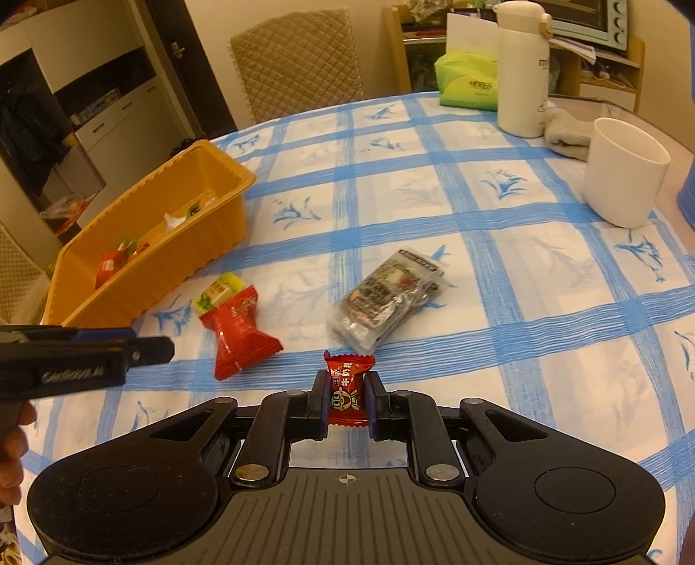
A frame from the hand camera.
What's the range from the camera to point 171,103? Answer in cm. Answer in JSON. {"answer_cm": 232}
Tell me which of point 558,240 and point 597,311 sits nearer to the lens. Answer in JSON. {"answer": "point 597,311"}
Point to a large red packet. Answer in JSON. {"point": [239, 337]}
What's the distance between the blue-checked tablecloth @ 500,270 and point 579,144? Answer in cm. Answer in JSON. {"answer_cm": 24}
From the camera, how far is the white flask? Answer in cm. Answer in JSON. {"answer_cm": 27}
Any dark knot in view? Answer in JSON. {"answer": false}
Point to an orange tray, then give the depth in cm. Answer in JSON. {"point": [165, 261], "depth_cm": 26}
